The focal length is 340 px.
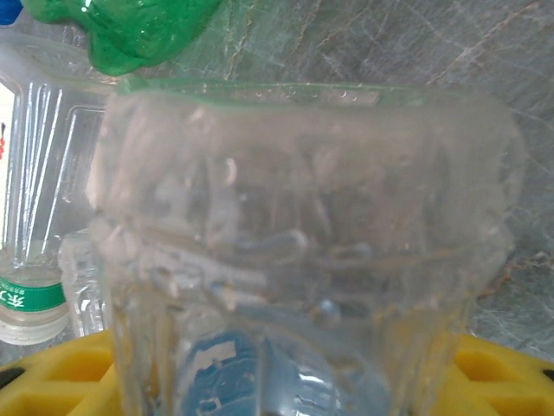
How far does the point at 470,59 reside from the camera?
10.6cm

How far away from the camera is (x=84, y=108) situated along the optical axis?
0.136 metres

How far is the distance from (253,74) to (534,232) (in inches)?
4.63

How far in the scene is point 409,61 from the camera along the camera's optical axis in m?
0.115

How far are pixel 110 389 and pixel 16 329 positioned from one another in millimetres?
178

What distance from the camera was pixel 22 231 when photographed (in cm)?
14.3

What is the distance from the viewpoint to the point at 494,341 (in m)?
0.112

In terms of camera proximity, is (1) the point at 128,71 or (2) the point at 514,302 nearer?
(2) the point at 514,302

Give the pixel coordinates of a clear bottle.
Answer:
(303, 225)

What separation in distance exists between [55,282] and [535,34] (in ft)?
0.756

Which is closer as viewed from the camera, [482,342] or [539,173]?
[482,342]

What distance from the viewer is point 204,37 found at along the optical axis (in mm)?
153

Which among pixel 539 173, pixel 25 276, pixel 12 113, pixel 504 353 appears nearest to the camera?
pixel 504 353

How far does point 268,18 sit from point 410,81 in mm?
64

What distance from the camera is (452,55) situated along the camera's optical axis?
0.109 m

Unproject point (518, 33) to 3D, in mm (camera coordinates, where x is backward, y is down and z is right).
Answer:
(-100, -51, 71)

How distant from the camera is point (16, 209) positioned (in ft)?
0.452

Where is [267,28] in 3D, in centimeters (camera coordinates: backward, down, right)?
(-13.8, -7.3, -0.6)
